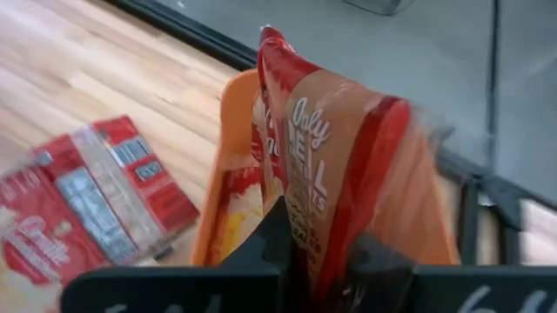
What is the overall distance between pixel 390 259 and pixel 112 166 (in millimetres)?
307

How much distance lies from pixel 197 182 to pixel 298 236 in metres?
0.263

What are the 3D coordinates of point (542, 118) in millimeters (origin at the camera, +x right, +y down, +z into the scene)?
(1969, -294, 2071)

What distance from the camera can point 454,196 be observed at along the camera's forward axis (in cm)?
36.3

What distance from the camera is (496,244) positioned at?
0.337m

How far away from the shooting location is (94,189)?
0.280 m

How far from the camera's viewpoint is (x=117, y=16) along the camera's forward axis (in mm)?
450

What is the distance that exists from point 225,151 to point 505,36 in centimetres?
347.8

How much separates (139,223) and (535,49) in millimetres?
3673

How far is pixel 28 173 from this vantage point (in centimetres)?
27.8

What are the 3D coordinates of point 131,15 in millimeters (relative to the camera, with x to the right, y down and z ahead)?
(-237, -235, 458)

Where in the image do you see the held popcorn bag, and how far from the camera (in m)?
(335, 165), 0.064 m

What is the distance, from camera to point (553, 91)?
230.5 centimetres

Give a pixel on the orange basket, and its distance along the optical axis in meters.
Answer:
[228,174], 0.276 meters

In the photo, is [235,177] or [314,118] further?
[235,177]

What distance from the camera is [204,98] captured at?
0.393 metres

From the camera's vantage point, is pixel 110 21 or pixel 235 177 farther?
pixel 110 21

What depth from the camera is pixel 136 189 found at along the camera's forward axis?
28.7 cm

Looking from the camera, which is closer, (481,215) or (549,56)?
(481,215)
